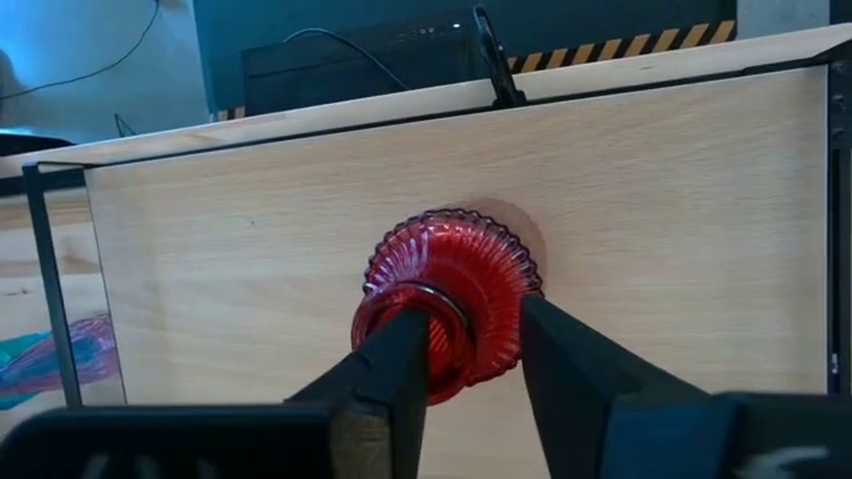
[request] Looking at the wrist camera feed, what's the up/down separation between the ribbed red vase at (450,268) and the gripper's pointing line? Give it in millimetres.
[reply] Move 7 millimetres up.
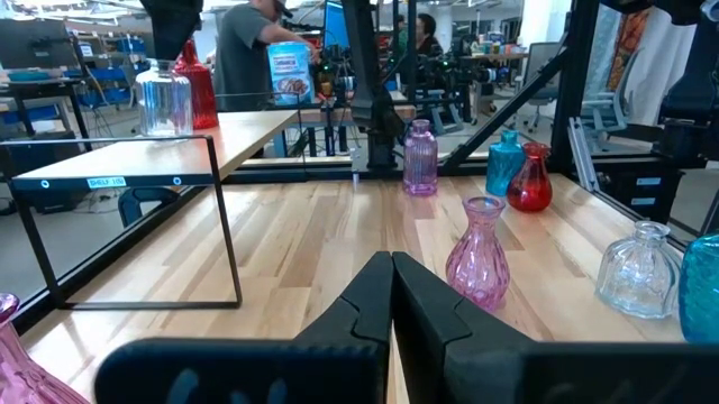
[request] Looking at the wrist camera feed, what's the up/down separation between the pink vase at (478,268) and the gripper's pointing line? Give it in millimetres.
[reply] Move 117 millimetres down.
